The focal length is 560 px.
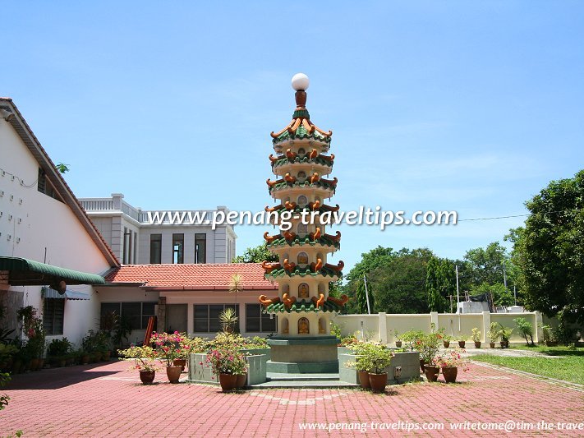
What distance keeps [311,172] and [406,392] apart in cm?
722

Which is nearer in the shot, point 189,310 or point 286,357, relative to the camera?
point 286,357

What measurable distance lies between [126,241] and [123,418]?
88.8 ft

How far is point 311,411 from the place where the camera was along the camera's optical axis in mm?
10729

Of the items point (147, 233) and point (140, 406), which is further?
point (147, 233)

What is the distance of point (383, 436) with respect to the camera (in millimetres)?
8562

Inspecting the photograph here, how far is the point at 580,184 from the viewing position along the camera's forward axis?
2274 centimetres

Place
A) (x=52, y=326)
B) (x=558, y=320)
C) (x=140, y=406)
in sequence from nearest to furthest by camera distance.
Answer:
(x=140, y=406) < (x=52, y=326) < (x=558, y=320)

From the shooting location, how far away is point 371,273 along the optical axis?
67462 millimetres

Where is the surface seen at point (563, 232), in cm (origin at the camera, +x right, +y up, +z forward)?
(1060, -51, 2179)

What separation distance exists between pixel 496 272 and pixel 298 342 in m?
58.3

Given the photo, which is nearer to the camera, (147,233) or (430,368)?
(430,368)

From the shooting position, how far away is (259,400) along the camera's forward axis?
12.1 meters

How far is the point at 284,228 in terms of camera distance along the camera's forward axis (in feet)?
55.6

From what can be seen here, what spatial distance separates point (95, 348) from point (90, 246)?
495 cm

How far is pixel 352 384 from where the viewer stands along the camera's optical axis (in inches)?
536

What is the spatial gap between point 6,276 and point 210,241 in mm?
21155

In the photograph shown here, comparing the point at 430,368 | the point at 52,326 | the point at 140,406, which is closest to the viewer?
the point at 140,406

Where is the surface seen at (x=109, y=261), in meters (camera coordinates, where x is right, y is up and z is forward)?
(-8.95, -2.10, 27.86)

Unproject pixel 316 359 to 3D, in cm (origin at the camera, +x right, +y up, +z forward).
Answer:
(69, -391, 1569)

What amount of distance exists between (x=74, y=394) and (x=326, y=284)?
24.2 ft

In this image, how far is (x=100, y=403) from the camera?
11888 mm

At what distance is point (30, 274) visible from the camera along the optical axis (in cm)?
1735
